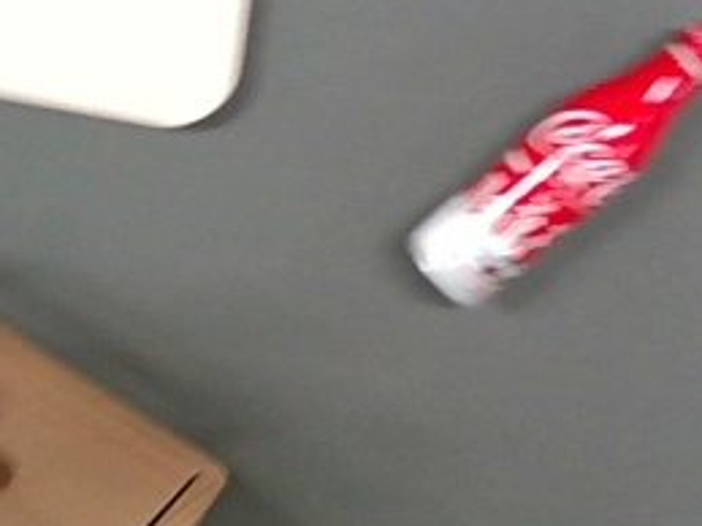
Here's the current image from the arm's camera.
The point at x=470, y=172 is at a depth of 0.57m.
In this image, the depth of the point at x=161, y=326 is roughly 0.62m.
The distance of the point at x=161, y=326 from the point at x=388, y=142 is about 0.17m.
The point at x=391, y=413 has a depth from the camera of 0.61m.
